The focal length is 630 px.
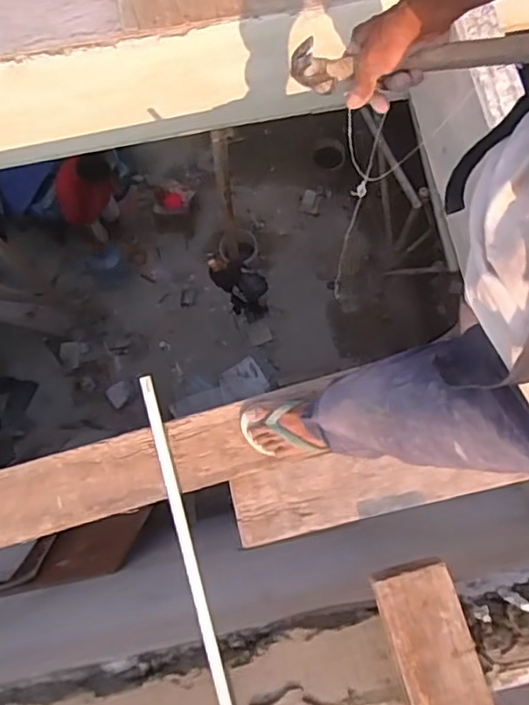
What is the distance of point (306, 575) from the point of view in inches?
91.19

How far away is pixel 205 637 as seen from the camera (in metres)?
1.340

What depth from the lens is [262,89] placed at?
1954 millimetres

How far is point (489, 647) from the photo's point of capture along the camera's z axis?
4.313 ft

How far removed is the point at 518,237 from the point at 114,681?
1.256 m

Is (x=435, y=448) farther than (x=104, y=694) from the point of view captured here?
No

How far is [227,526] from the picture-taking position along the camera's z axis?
2681 millimetres

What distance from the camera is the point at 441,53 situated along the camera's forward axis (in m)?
0.618

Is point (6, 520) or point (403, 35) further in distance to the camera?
point (6, 520)

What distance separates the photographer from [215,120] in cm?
208.3

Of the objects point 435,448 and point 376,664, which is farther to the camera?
point 376,664

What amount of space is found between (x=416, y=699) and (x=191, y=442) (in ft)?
2.019

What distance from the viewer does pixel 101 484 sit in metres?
1.345

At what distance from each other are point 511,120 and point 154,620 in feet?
5.458

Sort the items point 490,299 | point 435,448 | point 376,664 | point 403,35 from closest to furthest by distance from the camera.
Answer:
point 490,299
point 403,35
point 435,448
point 376,664

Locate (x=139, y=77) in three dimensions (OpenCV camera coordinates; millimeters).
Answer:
(-376, -846, 1786)

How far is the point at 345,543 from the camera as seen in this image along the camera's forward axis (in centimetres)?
237.2

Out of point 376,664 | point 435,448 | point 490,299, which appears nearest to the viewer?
point 490,299

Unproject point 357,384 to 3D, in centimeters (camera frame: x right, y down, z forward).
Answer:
(12.0, 3.1, 81.8)

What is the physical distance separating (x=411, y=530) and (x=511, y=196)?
2.059 meters

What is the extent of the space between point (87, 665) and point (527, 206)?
1318 mm

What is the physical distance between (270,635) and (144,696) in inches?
10.44

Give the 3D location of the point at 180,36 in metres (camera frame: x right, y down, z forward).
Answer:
(-0.231, -0.891, 1.623)
